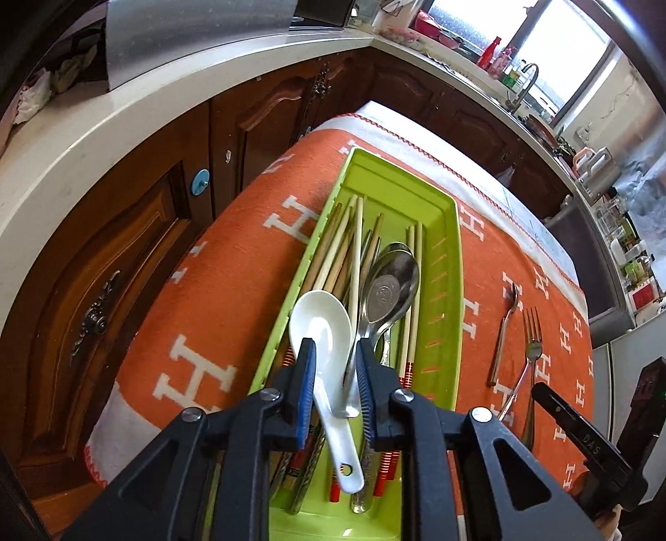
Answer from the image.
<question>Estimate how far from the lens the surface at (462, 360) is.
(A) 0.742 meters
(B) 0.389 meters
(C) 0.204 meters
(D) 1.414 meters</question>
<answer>(C)</answer>
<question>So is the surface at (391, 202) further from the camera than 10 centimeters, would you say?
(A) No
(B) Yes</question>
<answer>(B)</answer>
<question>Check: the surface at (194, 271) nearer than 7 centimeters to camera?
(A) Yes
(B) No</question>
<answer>(B)</answer>
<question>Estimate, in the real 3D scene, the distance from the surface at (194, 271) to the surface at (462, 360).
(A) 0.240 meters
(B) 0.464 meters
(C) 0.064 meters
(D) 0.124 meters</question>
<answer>(A)</answer>
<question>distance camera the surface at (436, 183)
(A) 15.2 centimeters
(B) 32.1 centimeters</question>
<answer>(B)</answer>
